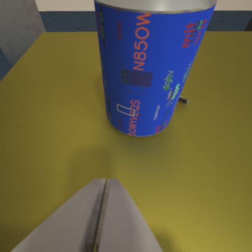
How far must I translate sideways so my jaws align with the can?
23 mm right

